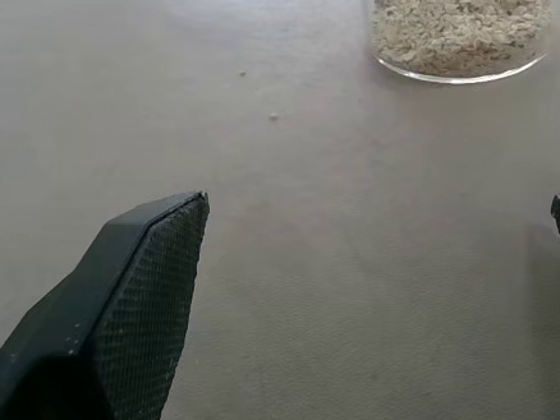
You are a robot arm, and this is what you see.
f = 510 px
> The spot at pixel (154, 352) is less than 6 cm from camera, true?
no
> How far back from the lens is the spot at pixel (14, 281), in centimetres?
Maybe 13.0 cm.
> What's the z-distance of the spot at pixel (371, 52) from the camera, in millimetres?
The spot at pixel (371, 52) sits about 172 mm away.
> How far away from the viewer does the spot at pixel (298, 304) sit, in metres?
Approximately 0.109 m.
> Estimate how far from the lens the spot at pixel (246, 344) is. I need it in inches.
Estimated at 4.2 in.
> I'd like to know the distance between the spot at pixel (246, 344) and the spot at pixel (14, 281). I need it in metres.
They're about 0.063 m apart.
